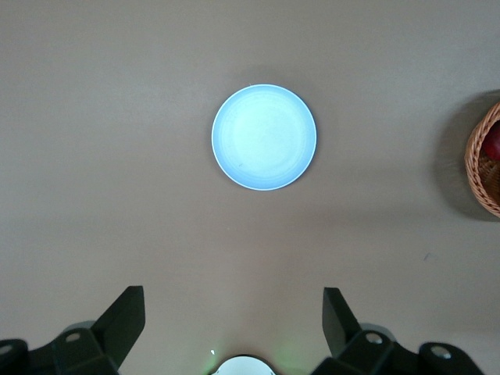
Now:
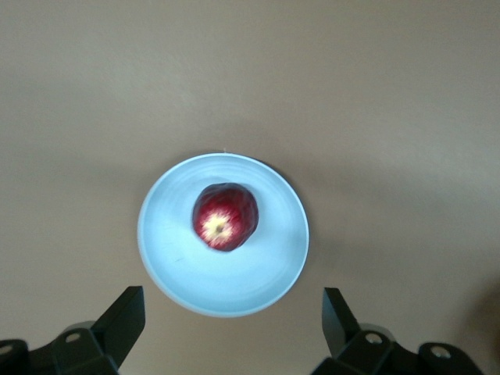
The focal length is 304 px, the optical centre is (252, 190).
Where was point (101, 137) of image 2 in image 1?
[176, 103]
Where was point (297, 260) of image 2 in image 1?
[311, 140]
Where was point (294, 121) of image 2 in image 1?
[286, 57]
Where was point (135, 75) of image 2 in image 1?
[186, 60]
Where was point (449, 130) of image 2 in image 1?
[381, 32]
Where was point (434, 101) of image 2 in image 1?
[366, 18]
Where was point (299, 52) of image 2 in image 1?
[277, 15]
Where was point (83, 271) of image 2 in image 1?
[183, 192]
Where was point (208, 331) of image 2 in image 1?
[271, 209]
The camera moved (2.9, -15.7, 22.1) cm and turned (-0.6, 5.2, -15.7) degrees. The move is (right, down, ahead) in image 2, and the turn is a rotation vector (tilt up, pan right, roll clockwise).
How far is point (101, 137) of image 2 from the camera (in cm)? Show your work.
Same point in image 1: (176, 103)
Lens distortion: small
Corrected for the turn = (176, 103) rotated by (0.6, -5.2, 15.7) degrees = (174, 76)
Parallax in x = 174 − 101 = 73 px
Pixels from centre = 174 − 252 = -78 px
Depth = (focal length × move right − pixels from centre × move ahead) ÷ parallax = (304 × 2.9 − (-78) × 22.1) ÷ 73 = (881.6 − (-1723.8)) ÷ 73 = 2605.4 ÷ 73 = 35.7 cm
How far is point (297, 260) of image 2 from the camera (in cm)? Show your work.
Same point in image 1: (311, 140)
Lens distortion: small
Corrected for the turn = (311, 140) rotated by (0.6, -5.2, 15.7) degrees = (295, 151)
Parallax in y = 151 − 260 = -109 px
Pixels from centre = 151 − 190 = -39 px
Depth = (focal length × move down − pixels from centre × move ahead) ÷ parallax = (304 × (-15.7) − (-39) × 22.1) ÷ (-109) = (-4772.8 − (-861.9)) ÷ (-109) = -3910.9 ÷ (-109) = 35.9 cm
